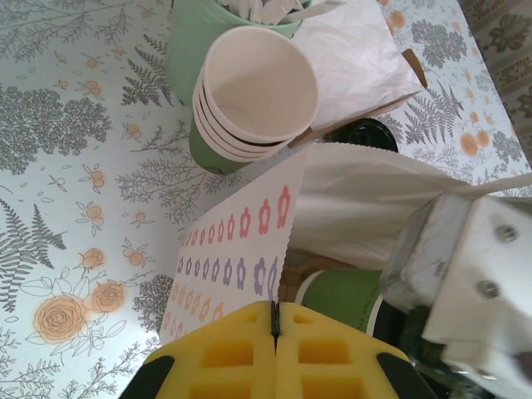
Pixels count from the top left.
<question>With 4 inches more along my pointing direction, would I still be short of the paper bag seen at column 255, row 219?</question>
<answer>no</answer>
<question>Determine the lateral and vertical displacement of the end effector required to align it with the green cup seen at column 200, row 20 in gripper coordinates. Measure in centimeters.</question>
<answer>5.5 centimeters left, 8.8 centimeters up</answer>
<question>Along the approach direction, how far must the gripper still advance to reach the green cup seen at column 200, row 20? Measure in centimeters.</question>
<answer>21.4 centimeters</answer>
